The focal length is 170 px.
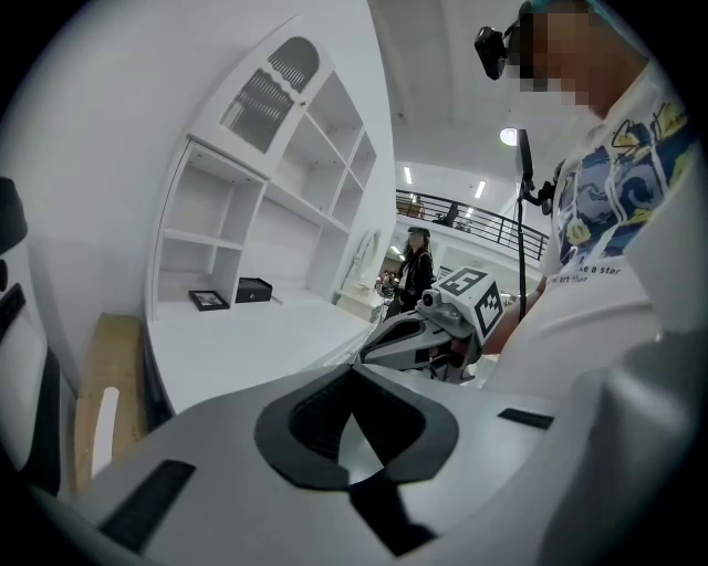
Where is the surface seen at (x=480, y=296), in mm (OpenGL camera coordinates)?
(154, -17, -172)

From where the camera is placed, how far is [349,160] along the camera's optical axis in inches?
29.72

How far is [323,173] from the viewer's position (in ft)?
2.592

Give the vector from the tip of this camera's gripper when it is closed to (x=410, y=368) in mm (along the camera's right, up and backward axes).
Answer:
(60, -48, -67)

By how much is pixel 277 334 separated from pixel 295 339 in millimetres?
68

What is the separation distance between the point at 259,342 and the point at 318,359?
19.0 cm

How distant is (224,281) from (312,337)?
15.88 inches

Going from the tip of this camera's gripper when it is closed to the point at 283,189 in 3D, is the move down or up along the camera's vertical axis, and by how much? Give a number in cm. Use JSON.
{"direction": "up", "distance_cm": 37.7}

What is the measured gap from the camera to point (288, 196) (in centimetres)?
57.4

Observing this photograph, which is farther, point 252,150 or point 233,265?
point 233,265

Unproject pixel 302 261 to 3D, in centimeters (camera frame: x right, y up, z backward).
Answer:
(-32.8, 13.9, -105.9)

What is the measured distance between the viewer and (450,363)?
0.189m

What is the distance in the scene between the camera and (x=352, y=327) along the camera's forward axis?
85.5cm

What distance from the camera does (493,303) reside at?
0.179 metres

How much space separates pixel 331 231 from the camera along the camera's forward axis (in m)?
1.085

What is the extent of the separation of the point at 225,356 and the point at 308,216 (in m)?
0.757

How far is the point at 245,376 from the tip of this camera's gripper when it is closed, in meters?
0.368

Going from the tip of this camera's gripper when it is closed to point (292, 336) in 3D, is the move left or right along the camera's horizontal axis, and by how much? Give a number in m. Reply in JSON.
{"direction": "left", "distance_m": 0.224}

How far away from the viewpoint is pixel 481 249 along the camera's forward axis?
10.856ft

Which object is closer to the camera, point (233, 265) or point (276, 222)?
point (233, 265)

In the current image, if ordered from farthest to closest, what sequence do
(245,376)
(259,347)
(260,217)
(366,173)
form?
(366,173)
(260,217)
(259,347)
(245,376)

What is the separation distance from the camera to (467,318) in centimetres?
18.0

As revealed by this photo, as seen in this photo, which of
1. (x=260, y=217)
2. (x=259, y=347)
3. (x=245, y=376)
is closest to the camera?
(x=245, y=376)

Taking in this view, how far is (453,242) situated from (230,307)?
13.597 feet

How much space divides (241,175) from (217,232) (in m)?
0.269

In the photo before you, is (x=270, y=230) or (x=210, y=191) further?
(x=270, y=230)

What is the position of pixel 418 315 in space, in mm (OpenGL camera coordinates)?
(93, -47, -224)
